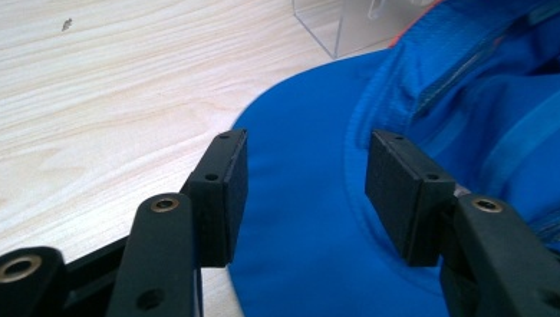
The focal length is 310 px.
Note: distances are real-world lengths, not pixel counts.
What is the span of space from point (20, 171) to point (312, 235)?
0.556ft

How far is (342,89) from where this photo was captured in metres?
0.209

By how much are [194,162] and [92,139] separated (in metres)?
0.066

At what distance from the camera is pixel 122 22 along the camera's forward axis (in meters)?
0.252

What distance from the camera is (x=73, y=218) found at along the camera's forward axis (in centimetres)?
16.7

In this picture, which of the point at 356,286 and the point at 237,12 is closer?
the point at 356,286

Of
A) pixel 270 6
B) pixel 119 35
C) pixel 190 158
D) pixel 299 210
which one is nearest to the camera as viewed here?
pixel 299 210

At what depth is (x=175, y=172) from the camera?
0.181m

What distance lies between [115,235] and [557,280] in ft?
0.567

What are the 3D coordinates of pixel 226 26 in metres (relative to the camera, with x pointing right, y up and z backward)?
(-0.043, 0.107, -0.251)

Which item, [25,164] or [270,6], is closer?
[25,164]

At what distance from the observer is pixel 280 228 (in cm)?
16.0

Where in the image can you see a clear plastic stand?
[343, 17]

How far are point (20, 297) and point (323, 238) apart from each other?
0.409ft

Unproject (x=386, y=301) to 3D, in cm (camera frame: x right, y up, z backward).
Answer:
(4.9, -6.6, -14.2)

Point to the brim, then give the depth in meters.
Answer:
(300, 270), 0.150 meters

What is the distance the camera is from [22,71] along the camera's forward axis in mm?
223

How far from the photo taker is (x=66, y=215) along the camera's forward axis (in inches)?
6.58

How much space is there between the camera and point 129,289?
0.053 m
